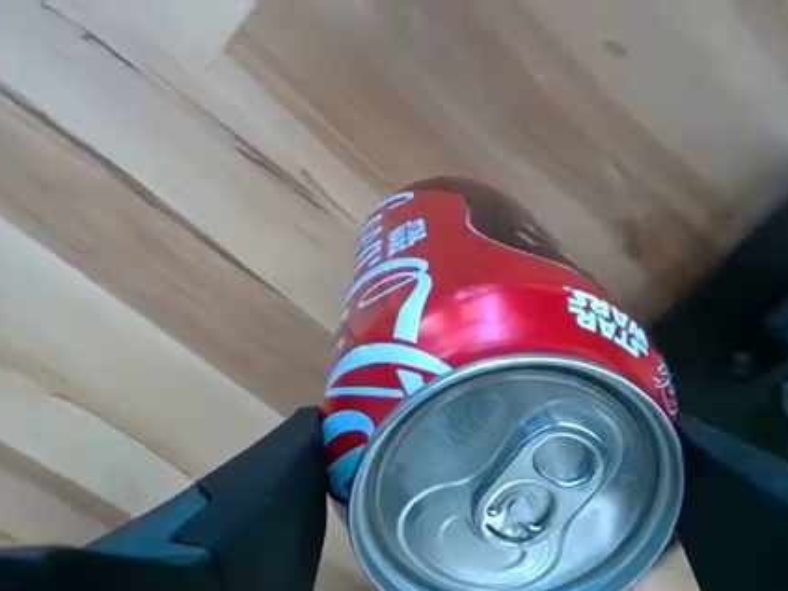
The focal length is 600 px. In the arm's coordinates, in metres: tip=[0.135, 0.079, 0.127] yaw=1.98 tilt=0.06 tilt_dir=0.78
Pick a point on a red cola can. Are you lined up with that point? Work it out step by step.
Red cola can: at (489, 448)
Spot straight below the gripper: (513, 437)
Offset right in the image ~ -0.006 m
Offset up in the image ~ 0.009 m
Image right, in the arm's axes = (cos(yaw), sin(yaw)) = (cos(1.98), sin(1.98)) = (-0.398, 0.917)
Image up, in the arm's axes = (-sin(yaw), cos(yaw)) = (-0.917, -0.398)
Move = offset right * image right + offset up * image up = -0.006 * (-0.398, 0.917) + 0.009 * (-0.917, -0.398) = (-0.006, -0.009) m
New position = tip + move = (0.135, 0.079) + (-0.006, -0.009) = (0.129, 0.070) m
Distance to move = sqrt((-0.006)**2 + (-0.009)**2) = 0.011 m
Lined up (within 0.02 m)? 0.011 < 0.02, so yes
